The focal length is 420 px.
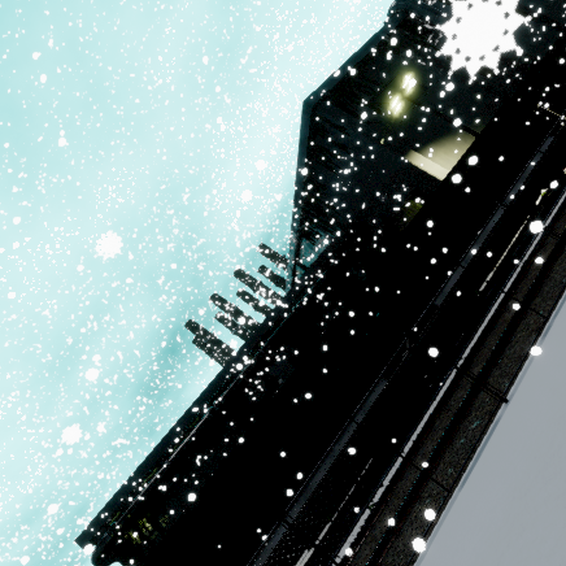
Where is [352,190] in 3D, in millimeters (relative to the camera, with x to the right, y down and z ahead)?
(5511, -7005, 33944)

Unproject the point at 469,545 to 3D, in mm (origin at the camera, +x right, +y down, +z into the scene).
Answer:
(2520, 3561, 5176)

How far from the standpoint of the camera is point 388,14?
35068 mm

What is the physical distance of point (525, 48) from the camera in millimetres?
34681

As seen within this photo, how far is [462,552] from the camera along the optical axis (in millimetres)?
5211

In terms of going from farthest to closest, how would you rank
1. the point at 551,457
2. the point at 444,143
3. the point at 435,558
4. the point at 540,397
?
the point at 444,143 → the point at 540,397 → the point at 435,558 → the point at 551,457

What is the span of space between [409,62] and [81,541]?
40.4 meters

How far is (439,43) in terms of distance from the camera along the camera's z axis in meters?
34.6

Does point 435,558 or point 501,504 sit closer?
point 501,504

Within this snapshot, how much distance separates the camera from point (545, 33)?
3571 centimetres

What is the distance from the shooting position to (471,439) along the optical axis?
757 centimetres

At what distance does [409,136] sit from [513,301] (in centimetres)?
2058

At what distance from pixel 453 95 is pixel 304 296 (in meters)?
18.0

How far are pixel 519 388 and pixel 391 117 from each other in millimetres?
26737

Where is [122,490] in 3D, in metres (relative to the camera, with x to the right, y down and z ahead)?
(-10.59, 13.81, 25.97)

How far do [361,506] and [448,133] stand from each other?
26522mm

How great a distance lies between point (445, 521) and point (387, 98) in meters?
30.7

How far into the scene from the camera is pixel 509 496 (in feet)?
16.9

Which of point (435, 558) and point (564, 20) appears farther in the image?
point (564, 20)

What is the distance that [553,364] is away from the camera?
22.5 feet

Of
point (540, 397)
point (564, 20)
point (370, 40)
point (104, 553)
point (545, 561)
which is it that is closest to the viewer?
point (545, 561)

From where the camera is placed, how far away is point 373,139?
2872 centimetres

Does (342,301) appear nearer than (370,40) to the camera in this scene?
Yes
